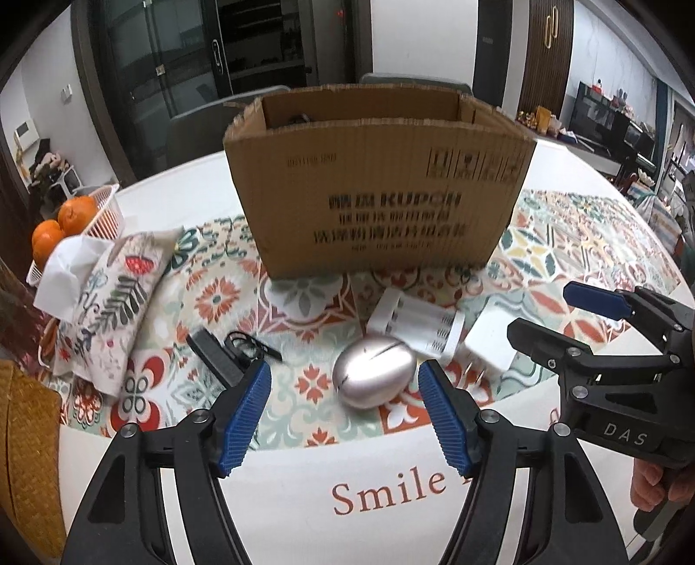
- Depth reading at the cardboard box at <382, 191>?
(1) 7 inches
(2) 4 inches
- (1)
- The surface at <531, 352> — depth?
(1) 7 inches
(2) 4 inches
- (2)
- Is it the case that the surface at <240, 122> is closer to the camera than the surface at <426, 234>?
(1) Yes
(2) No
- (1)
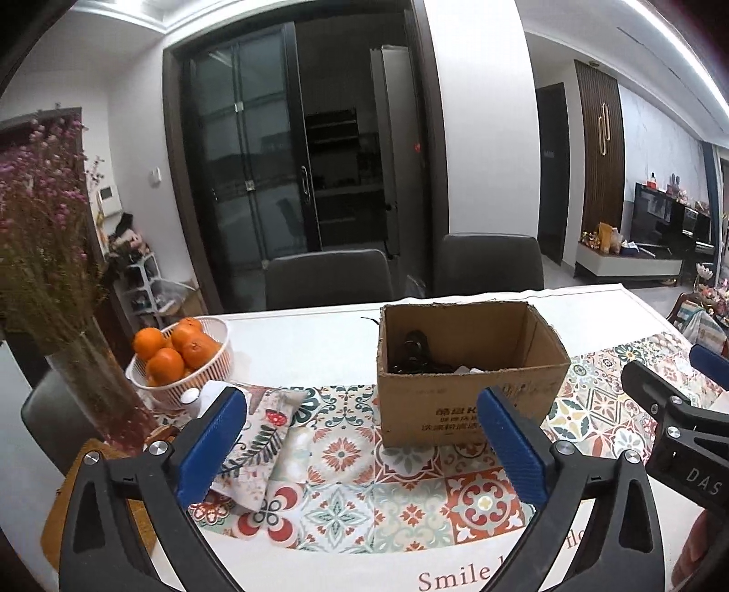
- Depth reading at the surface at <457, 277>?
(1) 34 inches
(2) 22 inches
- (1)
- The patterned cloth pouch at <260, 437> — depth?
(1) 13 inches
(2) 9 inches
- (1)
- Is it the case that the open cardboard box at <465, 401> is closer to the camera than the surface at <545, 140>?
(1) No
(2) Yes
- (2)
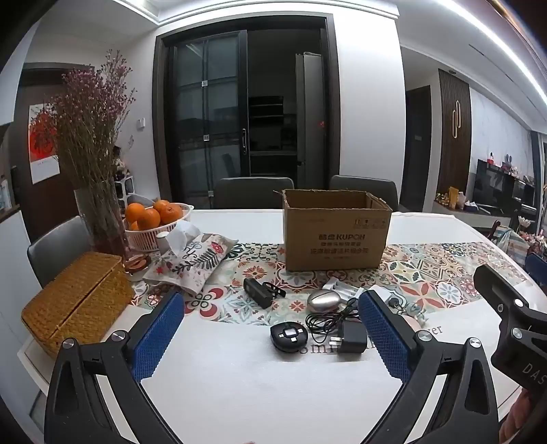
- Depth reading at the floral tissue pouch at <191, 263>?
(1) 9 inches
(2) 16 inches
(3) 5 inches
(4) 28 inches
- (2)
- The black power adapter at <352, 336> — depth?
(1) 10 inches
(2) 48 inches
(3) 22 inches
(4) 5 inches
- (1)
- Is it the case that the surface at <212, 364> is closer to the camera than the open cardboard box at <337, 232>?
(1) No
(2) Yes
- (2)
